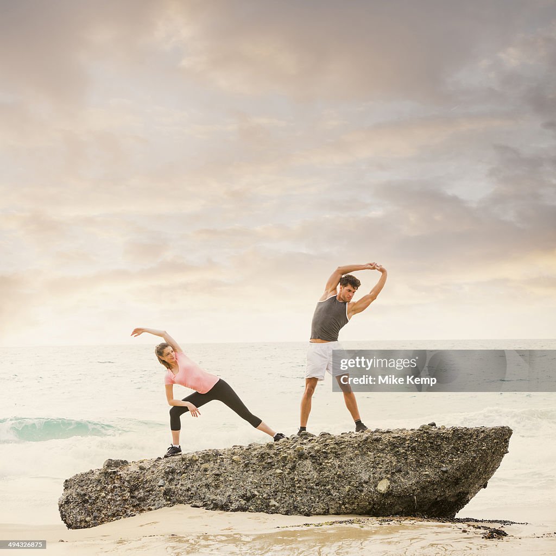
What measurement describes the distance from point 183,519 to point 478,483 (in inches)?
129

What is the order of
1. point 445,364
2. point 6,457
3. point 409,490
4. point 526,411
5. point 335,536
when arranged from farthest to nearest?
point 445,364
point 526,411
point 6,457
point 409,490
point 335,536

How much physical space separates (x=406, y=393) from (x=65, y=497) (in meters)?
23.2

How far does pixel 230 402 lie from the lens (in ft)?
21.6

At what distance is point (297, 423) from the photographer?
20.2 meters

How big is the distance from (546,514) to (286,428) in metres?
11.8

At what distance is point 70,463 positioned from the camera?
52.3 ft

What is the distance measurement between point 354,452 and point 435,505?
3.43 ft

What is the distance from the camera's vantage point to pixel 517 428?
18.3m

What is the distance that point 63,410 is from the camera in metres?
22.8

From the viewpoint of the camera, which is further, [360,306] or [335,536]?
[360,306]

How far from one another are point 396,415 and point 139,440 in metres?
10.7

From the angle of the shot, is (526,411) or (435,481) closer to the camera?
(435,481)

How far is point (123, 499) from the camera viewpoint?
591 centimetres

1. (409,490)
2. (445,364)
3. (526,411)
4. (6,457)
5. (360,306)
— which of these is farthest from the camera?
(445,364)

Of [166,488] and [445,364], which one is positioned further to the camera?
[445,364]

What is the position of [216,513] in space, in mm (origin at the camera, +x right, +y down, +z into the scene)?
(-641, 2469, 5500)

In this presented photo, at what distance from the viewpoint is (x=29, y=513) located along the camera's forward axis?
432 inches

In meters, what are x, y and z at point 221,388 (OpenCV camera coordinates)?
(-0.70, 1.38, 6.56)

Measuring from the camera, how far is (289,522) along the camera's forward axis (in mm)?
5148

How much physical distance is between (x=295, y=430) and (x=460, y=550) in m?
15.2

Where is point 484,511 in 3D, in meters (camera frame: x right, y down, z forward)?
(3.57, 4.04, 9.06)

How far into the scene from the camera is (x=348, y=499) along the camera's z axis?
552 cm
